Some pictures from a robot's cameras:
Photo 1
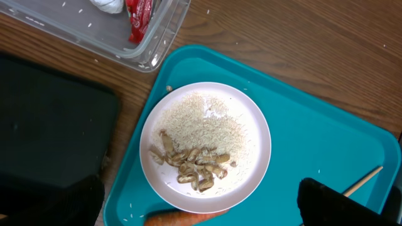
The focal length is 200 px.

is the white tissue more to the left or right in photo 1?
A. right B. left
B.

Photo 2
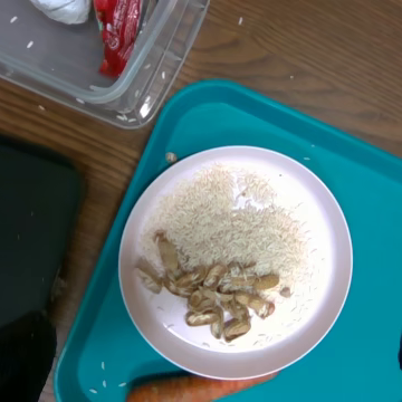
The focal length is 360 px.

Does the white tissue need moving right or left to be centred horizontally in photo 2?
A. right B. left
A.

